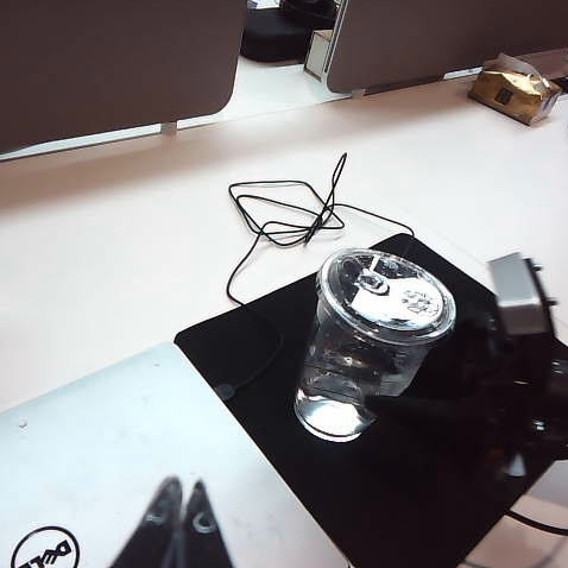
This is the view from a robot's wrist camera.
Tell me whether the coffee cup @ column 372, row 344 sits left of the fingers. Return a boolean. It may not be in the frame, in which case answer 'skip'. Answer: false
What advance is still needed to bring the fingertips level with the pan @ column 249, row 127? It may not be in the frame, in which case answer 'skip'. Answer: skip
